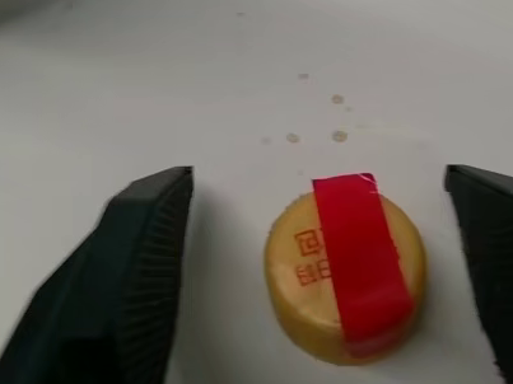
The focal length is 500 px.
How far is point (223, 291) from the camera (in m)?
0.101
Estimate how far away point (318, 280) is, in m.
0.089
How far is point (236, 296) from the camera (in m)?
0.101
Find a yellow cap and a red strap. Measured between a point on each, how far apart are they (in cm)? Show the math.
Yellow cap: at (297, 268), depth ≈ 9.1 cm
Red strap: at (373, 299), depth ≈ 8.5 cm
Gap across the image ≈ 1.3 cm
Depth gap = 9.1 − 8.5 = 0.6 cm
Straight-line distance = √(gap across the image² + depth gap²) = √(1.3² + 0.6²) = 1.4 cm
